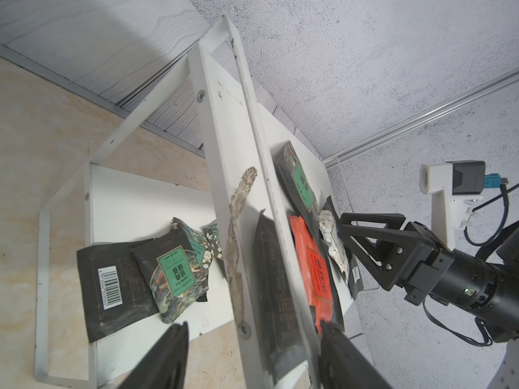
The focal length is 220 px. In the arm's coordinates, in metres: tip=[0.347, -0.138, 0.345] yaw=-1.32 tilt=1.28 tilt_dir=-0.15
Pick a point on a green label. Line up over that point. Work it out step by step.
Green label: at (174, 262)
Going straight down, the gripper lands at: (26, 354)
Offset right in the image ~ 0.061 m
Offset up in the image ~ 0.084 m
Image right, in the arm's axes = (cos(yaw), sin(yaw)) = (cos(-1.32), sin(-1.32)) = (0.248, -0.969)
Image up, in the arm's axes = (-sin(yaw), cos(yaw)) = (0.969, 0.248)
Move = offset right * image right + offset up * image up = 0.061 * (0.248, -0.969) + 0.084 * (0.969, 0.248) = (0.097, -0.038) m
New position = tip + move = (0.347, -0.138) + (0.097, -0.038) = (0.444, -0.176) m
Distance to move = sqrt(0.097**2 + (-0.038)**2) = 0.104 m
Lined up before the move (within 0.02 m)? 0.104 >= 0.02, so no
